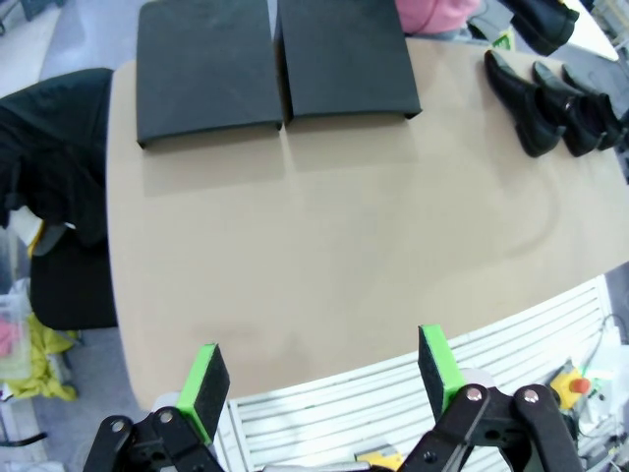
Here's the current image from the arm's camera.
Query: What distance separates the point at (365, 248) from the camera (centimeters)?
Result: 53.5
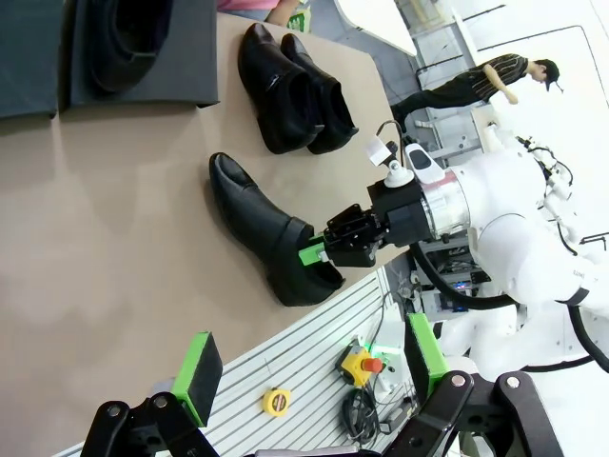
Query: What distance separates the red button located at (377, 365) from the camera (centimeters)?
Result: 79.8
